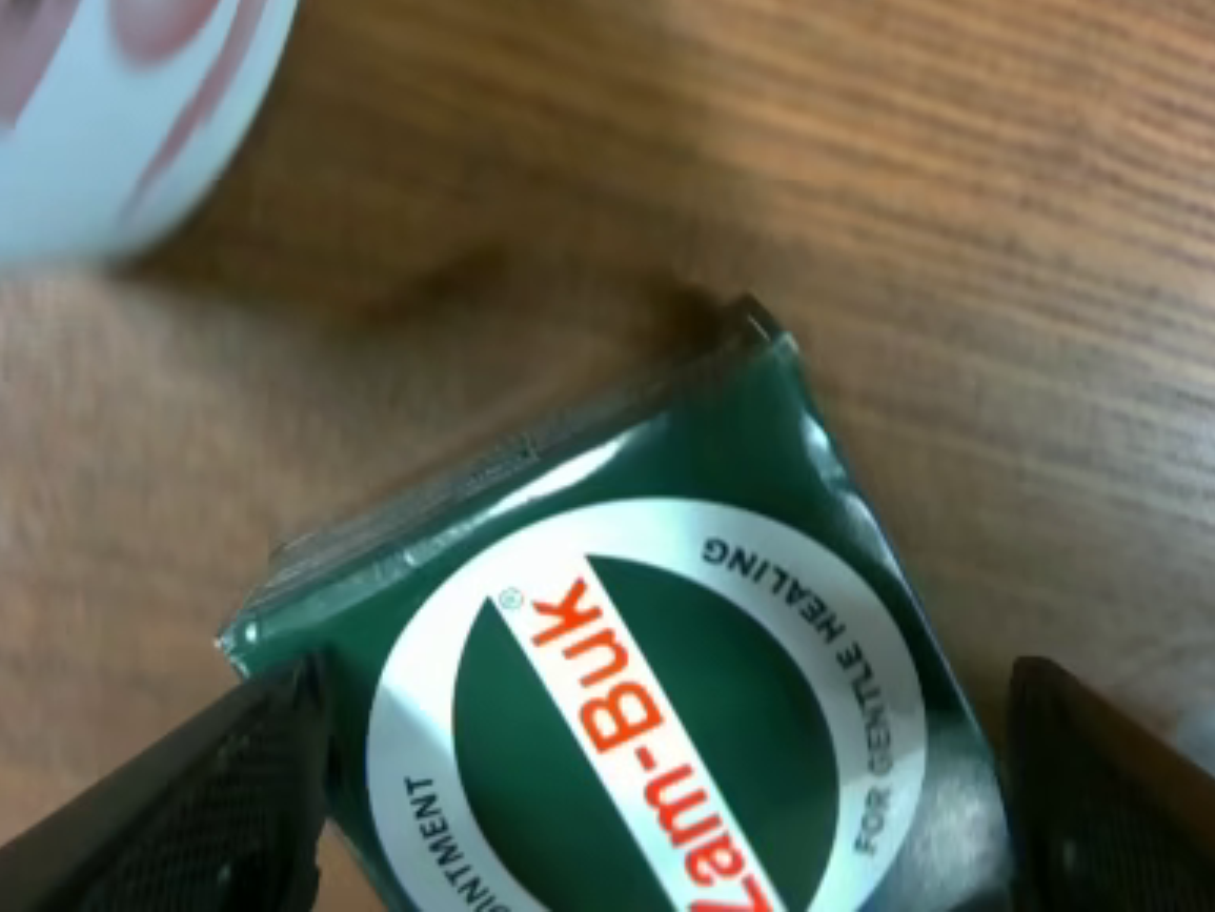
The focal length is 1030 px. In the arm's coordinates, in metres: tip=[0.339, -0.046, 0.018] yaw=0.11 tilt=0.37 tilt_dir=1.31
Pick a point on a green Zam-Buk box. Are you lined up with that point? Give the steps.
Green Zam-Buk box: pixel (654, 721)
Going straight down, the gripper lands at: (665, 708)
Gap right in the image ≈ -0.001 m
Gap up in the image ≈ 0.000 m
Image right, in the arm's axes = (cos(yaw), sin(yaw)) = (cos(0.11), sin(0.11)) = (0.994, 0.110)
Image up, in the arm's axes = (-sin(yaw), cos(yaw)) = (-0.110, 0.994)
Move = gap right × image right + gap up × image up = -0.001 × (0.994, 0.110) + 0.000 × (-0.110, 0.994) = (-0.001, 0.000) m
Goal = tip + move = (0.339, -0.046) + (-0.001, 0.000) = (0.338, -0.046) m
Length of the move = √((-0.001)² + 0.000²) = 0.001 m
Lined up (within 0.02 m)? 0.001 < 0.02, so yes
